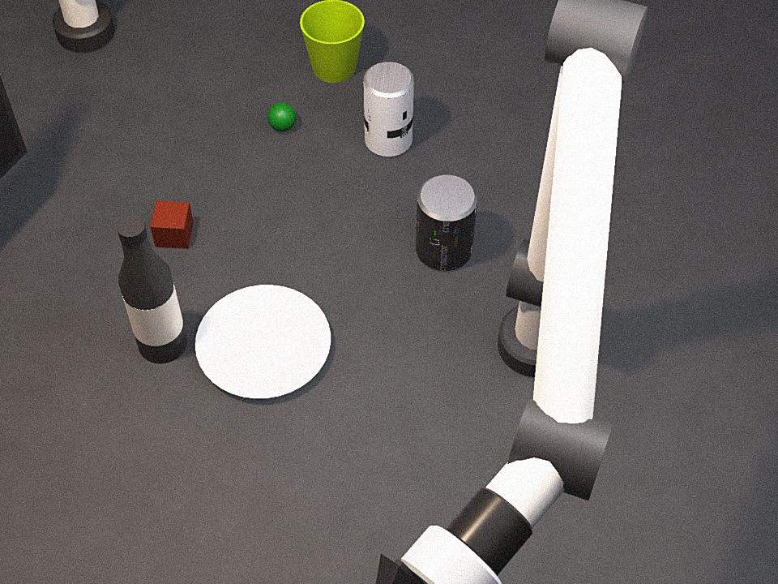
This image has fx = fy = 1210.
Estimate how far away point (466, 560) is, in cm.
98.8
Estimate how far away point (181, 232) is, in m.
1.548
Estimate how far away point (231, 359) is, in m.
1.475
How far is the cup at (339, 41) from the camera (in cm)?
167.2
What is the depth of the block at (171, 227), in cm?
158.6
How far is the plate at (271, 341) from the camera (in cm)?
146.1
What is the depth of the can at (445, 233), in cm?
157.9
